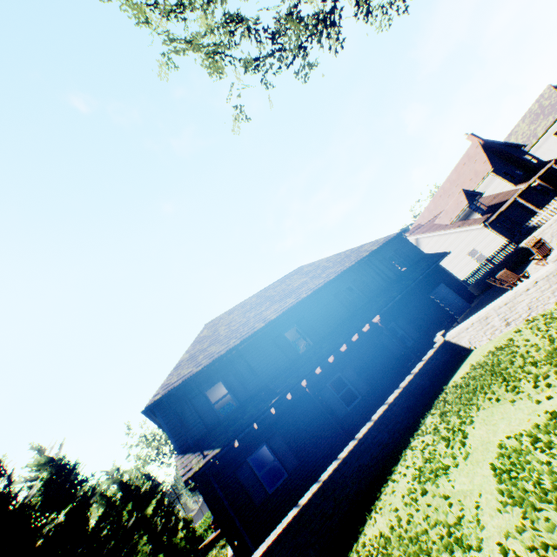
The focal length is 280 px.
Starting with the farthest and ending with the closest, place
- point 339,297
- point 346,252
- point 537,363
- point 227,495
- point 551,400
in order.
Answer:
point 346,252 > point 339,297 > point 227,495 > point 537,363 > point 551,400

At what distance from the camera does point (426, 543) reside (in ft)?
15.3

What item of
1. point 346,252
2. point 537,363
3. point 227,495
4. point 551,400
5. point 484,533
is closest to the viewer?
point 484,533

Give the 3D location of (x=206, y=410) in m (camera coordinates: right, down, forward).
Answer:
(-3.29, 6.03, 12.74)

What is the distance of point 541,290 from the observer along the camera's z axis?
25.1 ft

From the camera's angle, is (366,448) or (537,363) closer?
(537,363)

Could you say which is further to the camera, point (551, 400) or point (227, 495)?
point (227, 495)

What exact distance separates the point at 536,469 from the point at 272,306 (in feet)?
47.6

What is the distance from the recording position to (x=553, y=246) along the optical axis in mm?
13477

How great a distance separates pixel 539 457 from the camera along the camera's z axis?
407cm

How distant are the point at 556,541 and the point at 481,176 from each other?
1465 inches

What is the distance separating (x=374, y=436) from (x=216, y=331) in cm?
1195

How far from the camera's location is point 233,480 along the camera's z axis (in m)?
11.4

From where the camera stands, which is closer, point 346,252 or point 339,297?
point 339,297

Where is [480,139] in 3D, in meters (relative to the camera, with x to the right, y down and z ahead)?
(24.45, -16.78, 33.66)

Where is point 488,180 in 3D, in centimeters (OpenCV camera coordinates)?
(2325, -1083, 3081)

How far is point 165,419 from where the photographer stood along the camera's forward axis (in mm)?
12320

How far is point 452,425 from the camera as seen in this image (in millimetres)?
6754

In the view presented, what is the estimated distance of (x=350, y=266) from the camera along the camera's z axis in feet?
61.2

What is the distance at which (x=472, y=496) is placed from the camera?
4582 mm

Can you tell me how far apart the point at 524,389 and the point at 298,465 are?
9603 mm

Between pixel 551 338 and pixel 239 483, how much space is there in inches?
456

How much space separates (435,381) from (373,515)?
4.97 m
